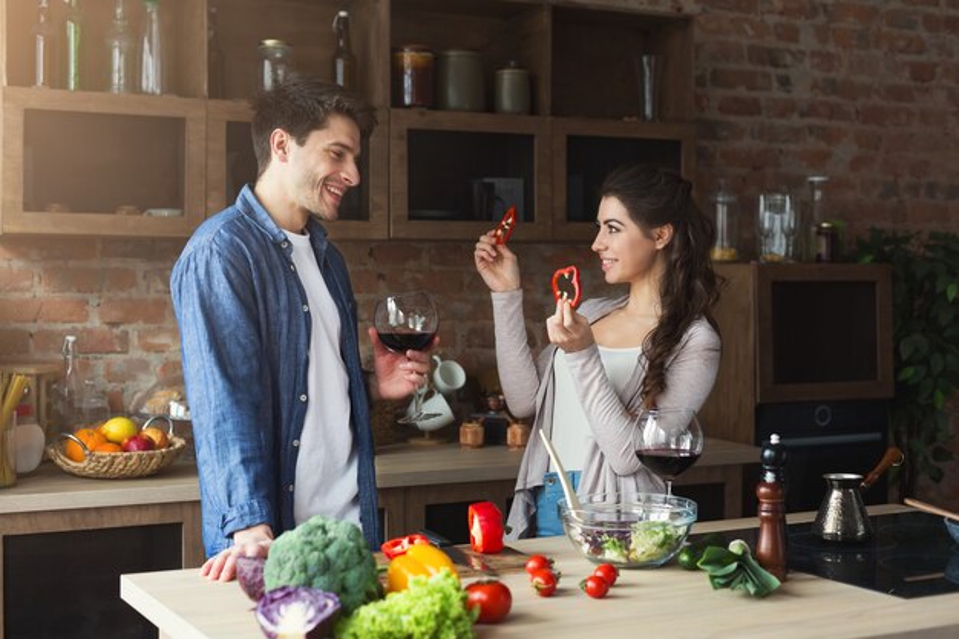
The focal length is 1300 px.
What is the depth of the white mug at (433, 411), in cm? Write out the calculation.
Edge pixels: (405, 418), (454, 418)
Actual size ≈ 16.3 cm
Apparent size = 454 - 405 = 49 px
Depth = focal length · actual size / apparent size = 1300 · 16.3 / 49 = 432.4 cm
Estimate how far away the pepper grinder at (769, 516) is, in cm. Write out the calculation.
Edge pixels: (771, 435), (774, 576)
Actual size ≈ 25.1 cm
Apparent size = √((774 - 771)² + (576 - 435)²) = 141 px
Depth = focal length · actual size / apparent size = 1300 · 25.1 / 141 = 231.4 cm
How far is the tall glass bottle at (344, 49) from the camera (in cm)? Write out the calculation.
Edge pixels: (344, 9), (344, 87)
Actual size ≈ 25.4 cm
Apparent size = 87 - 9 = 78 px
Depth = focal length · actual size / apparent size = 1300 · 25.4 / 78 = 423.3 cm
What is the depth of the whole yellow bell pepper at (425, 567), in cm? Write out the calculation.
Edge pixels: (386, 585), (454, 565)
Actual size ≈ 11.1 cm
Apparent size = √((454 - 386)² + (585 - 565)²) = 71 px
Depth = focal length · actual size / apparent size = 1300 · 11.1 / 71 = 203.2 cm
